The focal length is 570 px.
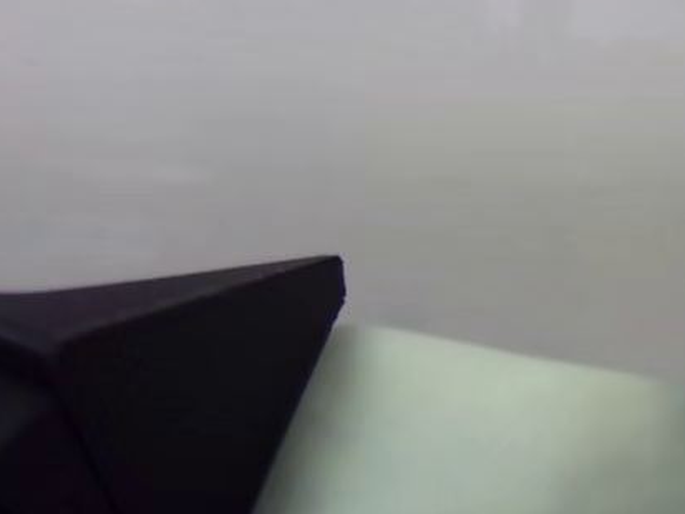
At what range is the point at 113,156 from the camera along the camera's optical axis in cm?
31.6

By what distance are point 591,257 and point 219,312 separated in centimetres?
39.1

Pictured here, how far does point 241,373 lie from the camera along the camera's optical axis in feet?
0.27

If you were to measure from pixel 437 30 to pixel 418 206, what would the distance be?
0.11 metres

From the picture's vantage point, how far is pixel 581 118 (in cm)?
35.4

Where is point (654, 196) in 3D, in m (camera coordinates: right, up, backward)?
(0.242, 0.042, -0.397)

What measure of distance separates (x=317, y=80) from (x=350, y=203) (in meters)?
0.08

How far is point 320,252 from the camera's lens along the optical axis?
36.4cm

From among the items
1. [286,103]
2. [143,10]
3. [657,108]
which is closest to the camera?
[143,10]

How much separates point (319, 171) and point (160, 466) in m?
0.28

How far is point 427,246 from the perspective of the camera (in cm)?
37.7

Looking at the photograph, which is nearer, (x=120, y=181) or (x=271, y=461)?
(x=271, y=461)

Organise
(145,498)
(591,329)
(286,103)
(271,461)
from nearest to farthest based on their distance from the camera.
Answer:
(145,498) < (271,461) < (286,103) < (591,329)

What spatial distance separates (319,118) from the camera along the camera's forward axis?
1.072 feet

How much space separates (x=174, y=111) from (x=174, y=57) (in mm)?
30

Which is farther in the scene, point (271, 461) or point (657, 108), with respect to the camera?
point (657, 108)

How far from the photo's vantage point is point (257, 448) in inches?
3.36

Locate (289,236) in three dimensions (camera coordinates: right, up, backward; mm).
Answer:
(-33, 12, -356)

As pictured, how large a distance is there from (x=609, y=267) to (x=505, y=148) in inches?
5.81

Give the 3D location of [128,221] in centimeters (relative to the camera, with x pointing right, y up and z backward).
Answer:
(-13.3, 1.5, -33.4)

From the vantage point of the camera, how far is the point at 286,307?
0.09 m

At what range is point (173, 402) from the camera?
69 millimetres

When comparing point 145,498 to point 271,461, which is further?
point 271,461
